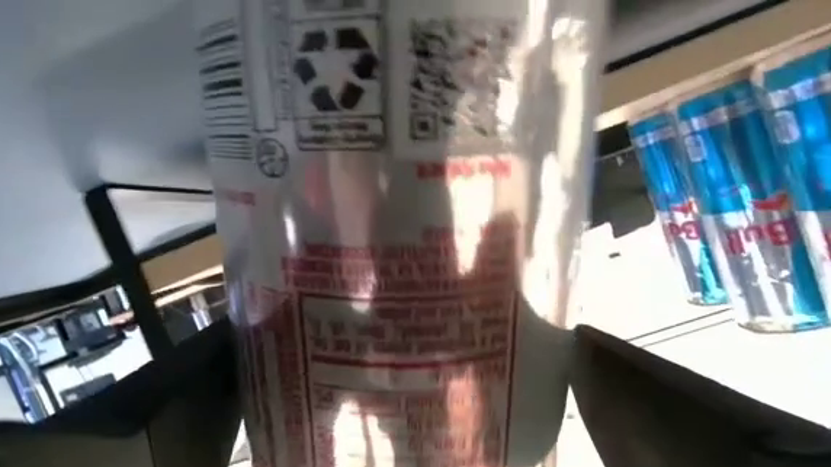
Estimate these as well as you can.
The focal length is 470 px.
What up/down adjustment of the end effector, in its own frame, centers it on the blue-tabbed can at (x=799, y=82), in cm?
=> up: 5.8
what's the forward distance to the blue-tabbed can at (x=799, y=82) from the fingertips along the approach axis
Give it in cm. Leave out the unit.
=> 9.8
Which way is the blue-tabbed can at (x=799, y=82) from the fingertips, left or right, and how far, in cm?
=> right: 15.4
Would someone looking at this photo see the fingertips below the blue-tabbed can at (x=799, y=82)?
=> yes
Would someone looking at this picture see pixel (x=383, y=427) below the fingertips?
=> yes
